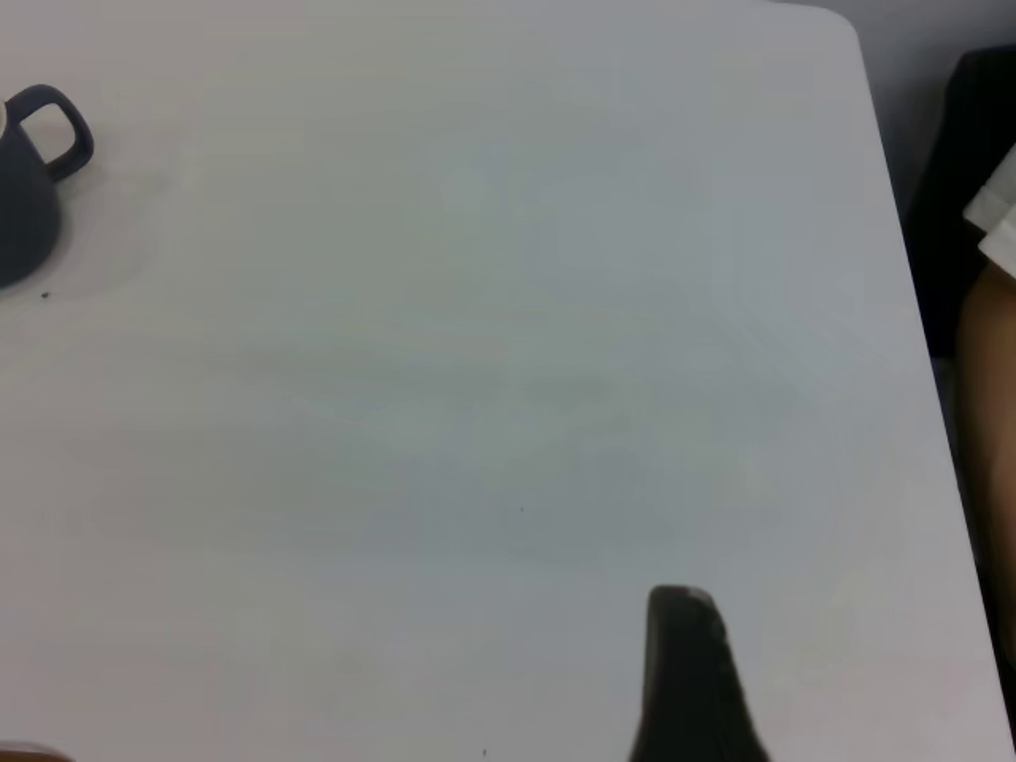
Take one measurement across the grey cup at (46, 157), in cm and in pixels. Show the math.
Real size ≈ 9.6 cm
Edges: (46, 84), (46, 259)
Apparent size = 259 − 84 = 175 px
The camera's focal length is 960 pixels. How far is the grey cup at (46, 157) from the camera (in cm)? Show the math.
Depth = focal length × real size ÷ apparent size = 960 × 9.6 ÷ 175 = 52.7 cm
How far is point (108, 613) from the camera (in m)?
0.460
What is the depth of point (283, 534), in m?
0.485
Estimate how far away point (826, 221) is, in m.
0.615
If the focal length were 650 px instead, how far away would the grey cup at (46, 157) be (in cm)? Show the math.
Depth = focal length × real size ÷ apparent size = 650 × 9.6 ÷ 175 = 35.7 cm
